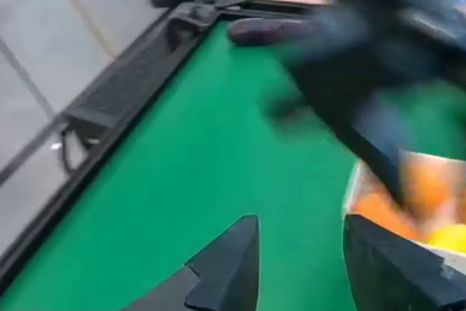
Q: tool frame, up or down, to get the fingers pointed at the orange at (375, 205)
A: Down
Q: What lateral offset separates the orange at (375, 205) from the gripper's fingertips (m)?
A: Right by 0.095 m
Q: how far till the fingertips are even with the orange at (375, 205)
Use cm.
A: 25.2 cm
